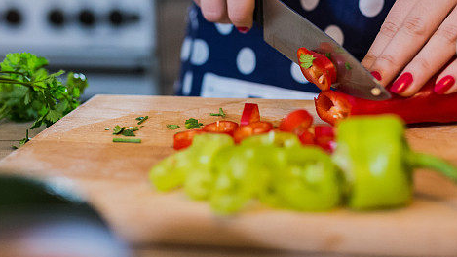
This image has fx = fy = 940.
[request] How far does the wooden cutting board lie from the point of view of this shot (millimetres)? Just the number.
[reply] 514
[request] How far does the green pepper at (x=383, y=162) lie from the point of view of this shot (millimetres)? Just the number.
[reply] 510
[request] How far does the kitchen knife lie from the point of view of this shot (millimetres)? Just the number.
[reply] 681
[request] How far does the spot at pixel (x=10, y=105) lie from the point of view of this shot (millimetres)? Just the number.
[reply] 713
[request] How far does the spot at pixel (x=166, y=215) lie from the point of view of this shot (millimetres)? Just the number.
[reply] 528
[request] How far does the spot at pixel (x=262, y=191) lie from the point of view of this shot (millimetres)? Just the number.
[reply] 524
